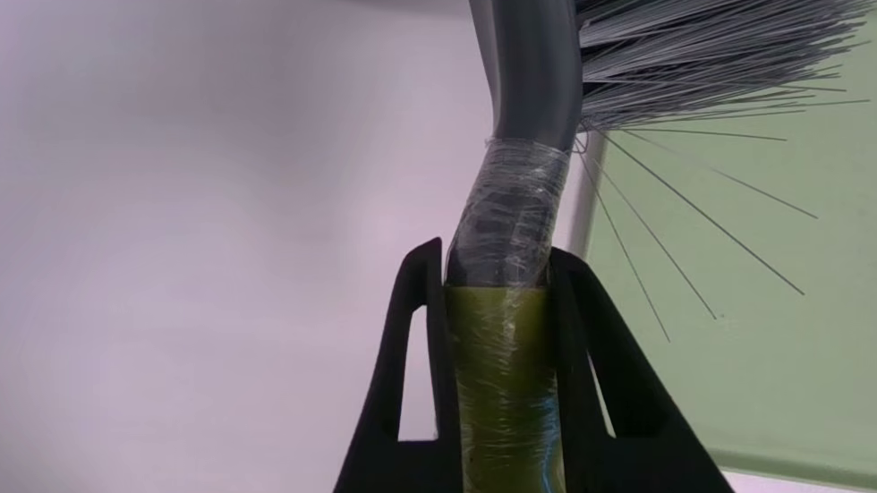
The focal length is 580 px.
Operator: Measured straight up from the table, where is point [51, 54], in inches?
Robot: 0.0
